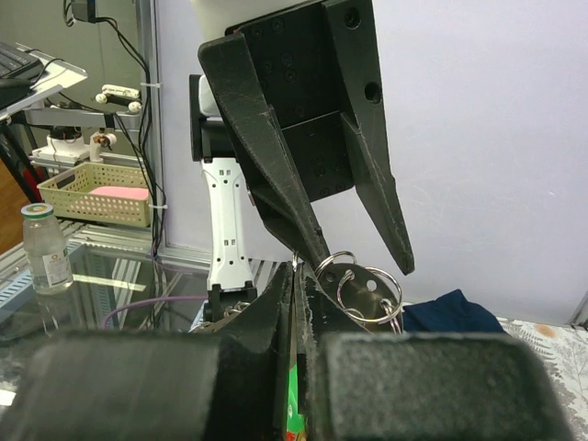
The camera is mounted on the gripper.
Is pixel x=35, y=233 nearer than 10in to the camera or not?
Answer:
no
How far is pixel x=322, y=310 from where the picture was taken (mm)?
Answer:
94mm
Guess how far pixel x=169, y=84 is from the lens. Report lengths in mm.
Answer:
707mm
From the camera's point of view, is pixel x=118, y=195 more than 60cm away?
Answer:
yes
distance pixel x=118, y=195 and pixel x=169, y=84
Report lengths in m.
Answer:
0.358m
